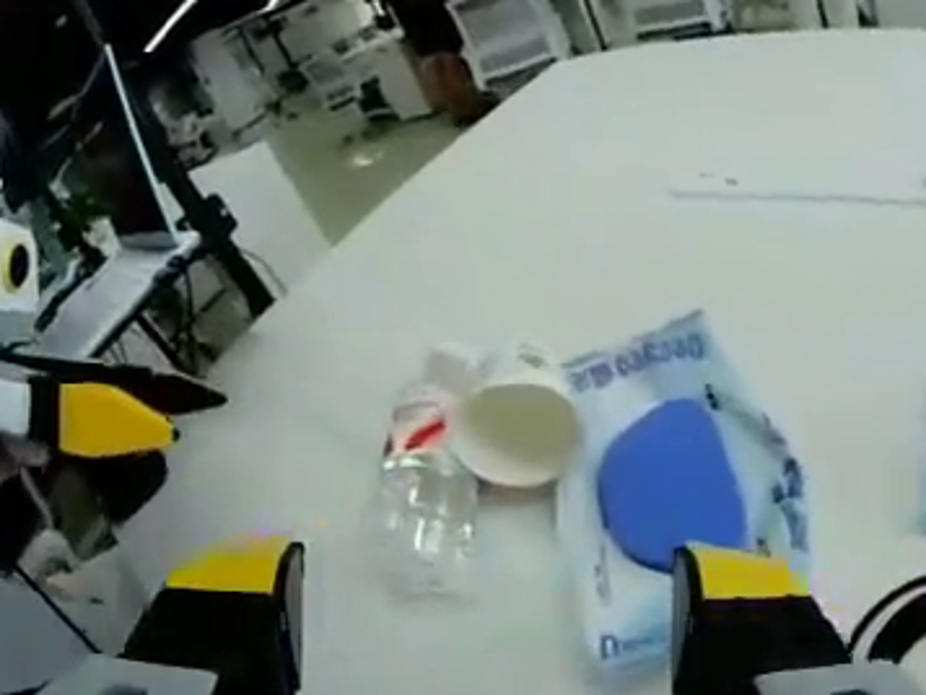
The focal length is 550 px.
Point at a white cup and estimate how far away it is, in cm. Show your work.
Pixel: (512, 429)
Opposite edges: (476, 389), (573, 454)
Apparent size = √((573 − 476)² + (454 − 389)²) = 117 px
Physical size ≈ 6.6 cm
Distance from the camera = focal length × physical size / apparent size = 550 × 6.6 / 117 = 31.0 cm
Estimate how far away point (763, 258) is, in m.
0.392
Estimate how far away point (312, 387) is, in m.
0.496
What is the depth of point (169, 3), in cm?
418.8
